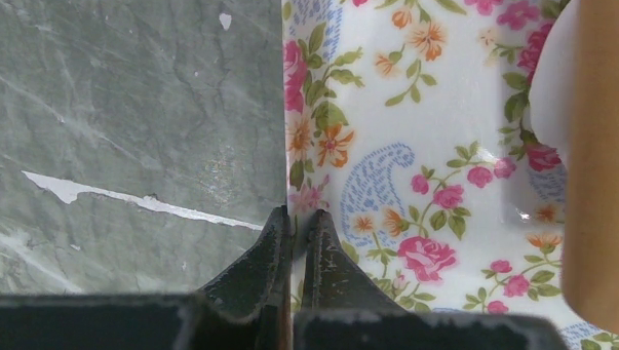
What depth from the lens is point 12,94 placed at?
0.153 m

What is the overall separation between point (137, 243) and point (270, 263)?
96 millimetres

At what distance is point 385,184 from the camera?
14.2cm

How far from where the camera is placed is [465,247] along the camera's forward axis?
147 mm

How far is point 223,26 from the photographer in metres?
0.132

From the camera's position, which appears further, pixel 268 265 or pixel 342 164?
pixel 342 164

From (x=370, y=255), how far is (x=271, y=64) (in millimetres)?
73

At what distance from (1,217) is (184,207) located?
7.8cm

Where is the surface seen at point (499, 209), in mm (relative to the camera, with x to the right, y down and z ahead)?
(61, 11, 139)

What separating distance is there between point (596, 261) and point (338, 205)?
75 millimetres

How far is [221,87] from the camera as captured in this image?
0.462 feet

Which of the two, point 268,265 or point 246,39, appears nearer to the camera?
point 268,265

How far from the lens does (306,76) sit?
0.123 metres

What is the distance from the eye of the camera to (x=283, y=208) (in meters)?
0.144

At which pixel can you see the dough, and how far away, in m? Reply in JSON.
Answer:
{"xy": [551, 82], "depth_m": 0.110}

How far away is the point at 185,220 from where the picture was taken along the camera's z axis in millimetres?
165

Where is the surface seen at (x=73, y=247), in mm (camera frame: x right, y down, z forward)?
(-94, 29, 179)

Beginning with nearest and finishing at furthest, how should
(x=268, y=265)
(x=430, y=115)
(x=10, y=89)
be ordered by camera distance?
(x=268, y=265) < (x=430, y=115) < (x=10, y=89)
